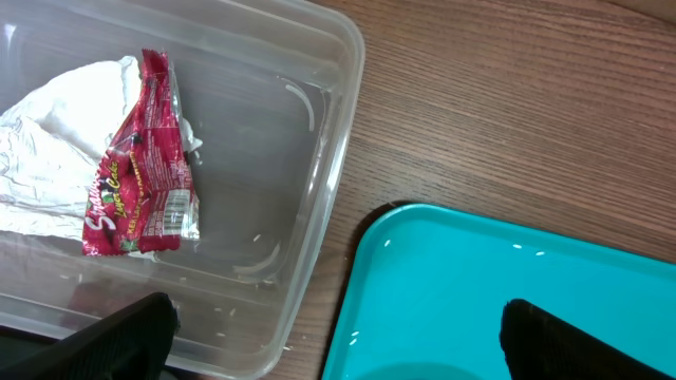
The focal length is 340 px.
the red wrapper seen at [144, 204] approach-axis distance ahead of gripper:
12.7cm
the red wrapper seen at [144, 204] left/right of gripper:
left
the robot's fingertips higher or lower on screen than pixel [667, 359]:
higher
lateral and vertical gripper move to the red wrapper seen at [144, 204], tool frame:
left: 12.8cm / down: 3.4cm
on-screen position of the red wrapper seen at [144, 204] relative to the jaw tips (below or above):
above
